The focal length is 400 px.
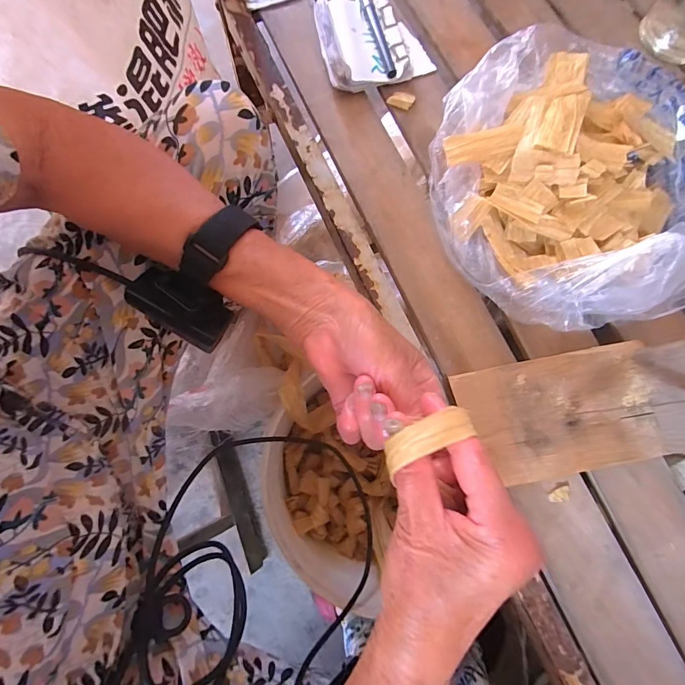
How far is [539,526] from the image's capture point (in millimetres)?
318

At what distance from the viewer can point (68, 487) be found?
0.262 m

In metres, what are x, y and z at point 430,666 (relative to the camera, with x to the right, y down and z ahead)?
(0.039, 0.146, 0.191)

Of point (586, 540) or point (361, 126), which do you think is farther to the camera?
point (361, 126)

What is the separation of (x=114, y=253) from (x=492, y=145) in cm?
31.2

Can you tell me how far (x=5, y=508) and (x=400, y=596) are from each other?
0.213 m

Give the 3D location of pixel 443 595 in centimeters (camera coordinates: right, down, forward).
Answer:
(4.5, 11.4, 19.0)

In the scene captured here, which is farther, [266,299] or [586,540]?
[586,540]

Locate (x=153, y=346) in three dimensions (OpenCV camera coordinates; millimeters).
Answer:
(-147, 2, 302)

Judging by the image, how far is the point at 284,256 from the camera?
0.259 meters

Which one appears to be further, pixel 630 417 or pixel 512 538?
pixel 630 417

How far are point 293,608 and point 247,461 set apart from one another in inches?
9.02

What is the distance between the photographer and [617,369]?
0.320m

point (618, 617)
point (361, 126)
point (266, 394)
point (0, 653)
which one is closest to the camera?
point (0, 653)

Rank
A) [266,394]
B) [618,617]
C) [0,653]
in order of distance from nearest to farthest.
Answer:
[0,653], [618,617], [266,394]

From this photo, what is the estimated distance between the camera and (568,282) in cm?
30.9

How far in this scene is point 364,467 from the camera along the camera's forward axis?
0.496 meters

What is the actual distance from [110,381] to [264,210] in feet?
0.644

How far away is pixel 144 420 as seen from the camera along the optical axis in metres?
0.312

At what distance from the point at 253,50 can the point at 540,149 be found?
289 mm

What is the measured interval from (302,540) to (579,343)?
0.355 metres

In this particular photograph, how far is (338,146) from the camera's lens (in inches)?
14.43

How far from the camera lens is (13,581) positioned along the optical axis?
0.213 m
